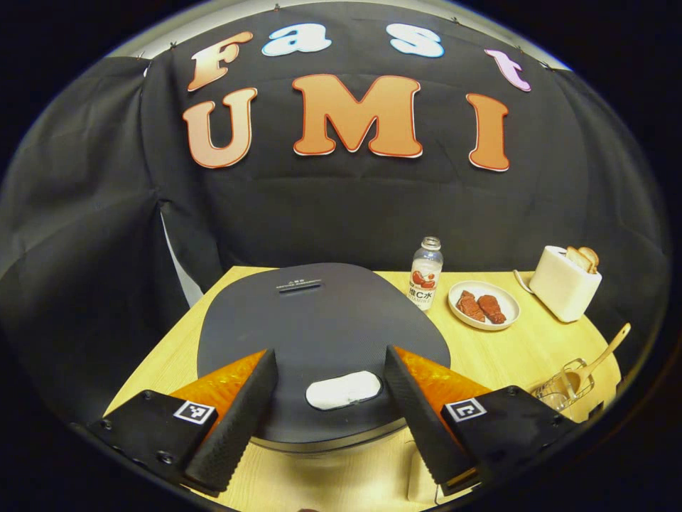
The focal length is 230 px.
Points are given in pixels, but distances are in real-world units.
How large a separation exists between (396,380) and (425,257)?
36.3 cm

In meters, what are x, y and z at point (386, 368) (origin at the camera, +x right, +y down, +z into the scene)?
(0.034, 0.091, 0.143)

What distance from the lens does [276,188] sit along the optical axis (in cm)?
66.4

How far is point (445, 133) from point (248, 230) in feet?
2.458

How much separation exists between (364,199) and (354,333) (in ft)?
1.773

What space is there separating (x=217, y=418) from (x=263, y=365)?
60 mm

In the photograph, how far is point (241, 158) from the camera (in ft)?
2.043

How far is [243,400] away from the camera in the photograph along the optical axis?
7.9 centimetres

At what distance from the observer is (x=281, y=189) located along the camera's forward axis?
0.665m

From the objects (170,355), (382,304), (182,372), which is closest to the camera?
(382,304)

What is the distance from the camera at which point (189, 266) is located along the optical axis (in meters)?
0.890

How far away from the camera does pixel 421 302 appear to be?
471mm

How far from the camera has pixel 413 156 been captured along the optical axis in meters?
0.573

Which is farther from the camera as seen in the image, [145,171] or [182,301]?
[182,301]

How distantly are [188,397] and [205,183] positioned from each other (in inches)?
33.32

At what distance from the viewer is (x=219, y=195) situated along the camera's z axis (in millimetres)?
706

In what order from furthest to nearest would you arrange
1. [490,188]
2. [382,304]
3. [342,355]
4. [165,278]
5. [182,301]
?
[182,301], [165,278], [490,188], [382,304], [342,355]

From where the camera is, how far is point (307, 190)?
0.657 meters

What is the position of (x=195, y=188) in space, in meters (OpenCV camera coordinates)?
(-0.574, -0.313, 0.734)

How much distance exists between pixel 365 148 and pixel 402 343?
1.934 feet

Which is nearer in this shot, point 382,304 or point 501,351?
point 382,304

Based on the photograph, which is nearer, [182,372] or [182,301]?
[182,372]

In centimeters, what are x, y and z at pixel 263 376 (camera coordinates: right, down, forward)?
(-4.5, 8.2, 11.2)
